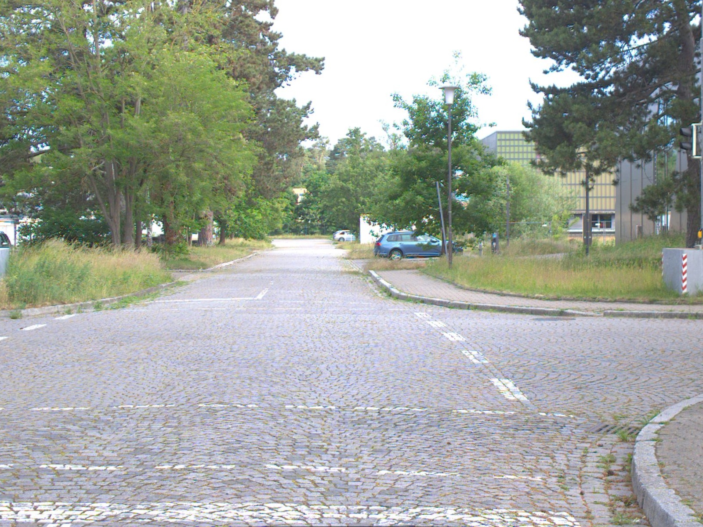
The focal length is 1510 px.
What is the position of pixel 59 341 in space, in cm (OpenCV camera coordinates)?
(-387, 102, 1999)

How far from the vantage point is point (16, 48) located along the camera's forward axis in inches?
2483

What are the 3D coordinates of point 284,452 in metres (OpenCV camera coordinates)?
(-0.45, 1.27, 10.24)

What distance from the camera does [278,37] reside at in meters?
71.4

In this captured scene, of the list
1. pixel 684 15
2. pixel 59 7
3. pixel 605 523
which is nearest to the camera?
pixel 605 523

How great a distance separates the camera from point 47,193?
62755 mm

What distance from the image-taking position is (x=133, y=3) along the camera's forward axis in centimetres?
6065

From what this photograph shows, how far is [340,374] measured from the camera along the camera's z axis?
1521 centimetres

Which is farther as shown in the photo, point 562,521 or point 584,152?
point 584,152

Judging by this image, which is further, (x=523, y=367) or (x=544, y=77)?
(x=544, y=77)

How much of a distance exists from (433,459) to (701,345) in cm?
969

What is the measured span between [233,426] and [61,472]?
2.27 meters

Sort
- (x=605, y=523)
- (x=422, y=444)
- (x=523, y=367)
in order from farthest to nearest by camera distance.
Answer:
1. (x=523, y=367)
2. (x=422, y=444)
3. (x=605, y=523)

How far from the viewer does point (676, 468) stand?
9478 millimetres

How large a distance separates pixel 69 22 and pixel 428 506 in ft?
186

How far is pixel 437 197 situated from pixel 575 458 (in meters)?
42.2

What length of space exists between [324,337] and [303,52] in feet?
169

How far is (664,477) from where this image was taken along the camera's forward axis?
9.10 metres

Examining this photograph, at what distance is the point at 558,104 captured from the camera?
43.4m

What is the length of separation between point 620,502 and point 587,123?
113ft

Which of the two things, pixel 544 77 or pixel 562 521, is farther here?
pixel 544 77

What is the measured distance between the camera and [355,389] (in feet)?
46.0

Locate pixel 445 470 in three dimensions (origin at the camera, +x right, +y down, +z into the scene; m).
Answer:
(0.61, 1.33, 9.80)
